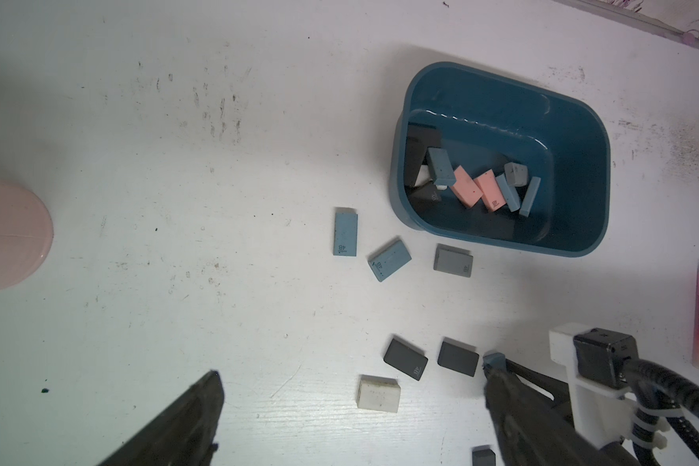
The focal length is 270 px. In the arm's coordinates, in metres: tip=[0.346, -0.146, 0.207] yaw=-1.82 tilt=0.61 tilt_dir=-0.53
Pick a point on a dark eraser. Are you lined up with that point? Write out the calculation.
Dark eraser: at (401, 356)
Spot straight below the gripper: (322, 305)
Gap right in the picture ~ 0.087 m
Gap up in the picture ~ -0.052 m
Picture right, in the arm's axes = (cos(yaw), sin(yaw)) = (cos(-1.82), sin(-1.82)) = (-0.247, -0.969)
Picture up, in the arm's axes = (-sin(yaw), cos(yaw)) = (0.969, -0.247)
Move = gap right * picture right + gap up * picture up = 0.087 * (-0.247, -0.969) + (-0.052) * (0.969, -0.247) = (-0.072, -0.071) m
New position = tip + move = (0.346, -0.146) + (-0.072, -0.071) = (0.274, -0.217) m
Length of the move = sqrt((-0.072)**2 + (-0.071)**2) = 0.101 m
Lined up (within 0.02 m)? 0.101 >= 0.02, so no
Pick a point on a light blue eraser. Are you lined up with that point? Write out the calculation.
Light blue eraser: at (533, 188)
Spot straight below the gripper: (322, 305)
Gap right in the picture ~ 0.250 m
Gap up in the picture ~ 0.126 m
Picture right, in the arm's axes = (cos(yaw), sin(yaw)) = (cos(-1.82), sin(-1.82)) = (-0.247, -0.969)
Picture up, in the arm's axes = (-sin(yaw), cos(yaw)) = (0.969, -0.247)
Move = gap right * picture right + gap up * picture up = 0.250 * (-0.247, -0.969) + 0.126 * (0.969, -0.247) = (0.060, -0.273) m
New position = tip + move = (0.346, -0.146) + (0.060, -0.273) = (0.406, -0.419) m
Length of the move = sqrt(0.060**2 + (-0.273)**2) = 0.280 m
Lined up (within 0.02 m)? 0.280 >= 0.02, so no
